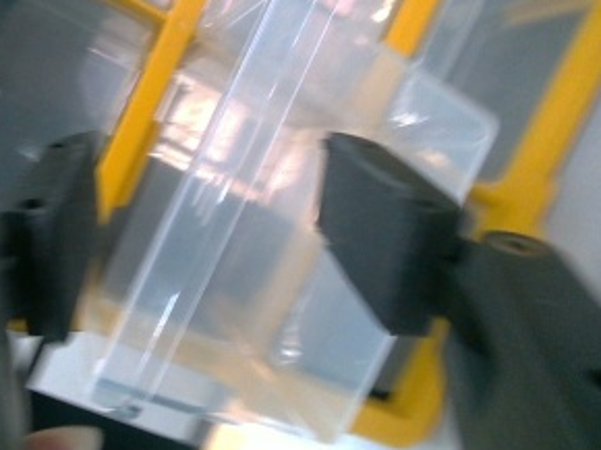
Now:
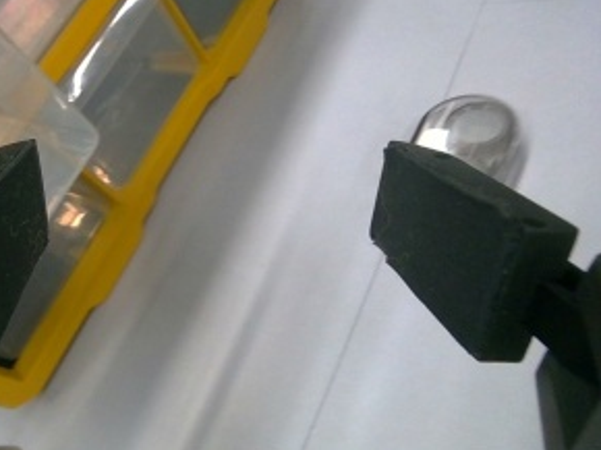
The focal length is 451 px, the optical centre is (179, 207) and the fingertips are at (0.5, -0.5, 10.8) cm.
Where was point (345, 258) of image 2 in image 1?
out of view
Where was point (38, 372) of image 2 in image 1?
[423, 411]
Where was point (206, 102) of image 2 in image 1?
out of view
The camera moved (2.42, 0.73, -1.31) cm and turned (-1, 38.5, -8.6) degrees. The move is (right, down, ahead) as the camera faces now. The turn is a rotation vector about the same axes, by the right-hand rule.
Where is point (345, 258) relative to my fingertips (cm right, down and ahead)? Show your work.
Same point in image 1: out of view, so can't triangulate
Estimated depth ≈ 22.3 cm
Right of the camera = (x - centre x) · depth / focal length = (345 - 179) · 22.3 / 451 = 8.2 cm
Down from the camera = (y - centre y) · depth / focal length = (258 - 207) · 22.3 / 451 = 2.5 cm
From the fingertips = (right, down, depth) - fingertips = (8.2, 2.5, 22.3) - (0.5, -0.5, 10.8) = (7.7, 3.0, 11.5) cm
Between the fingers? no
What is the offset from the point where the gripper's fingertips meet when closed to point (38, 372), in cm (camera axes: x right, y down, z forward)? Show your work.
Same point in image 1: (423, 411)
Lens distortion: small, but the shift is too small to rely on once the turn is undone
Estimated depth ≈ 26.3 cm
Right of the camera = (x - centre x) · depth / focal length = (38 - 179) · 26.3 / 451 = -8.2 cm
Down from the camera = (y - centre y) · depth / focal length = (372 - 207) · 26.3 / 451 = 9.6 cm
From the fingertips = (right, down, depth) - fingertips = (-8.2, 9.6, 26.3) - (0.5, -0.5, 10.8) = (-8.7, 10.1, 15.5) cm
Between the fingers? no
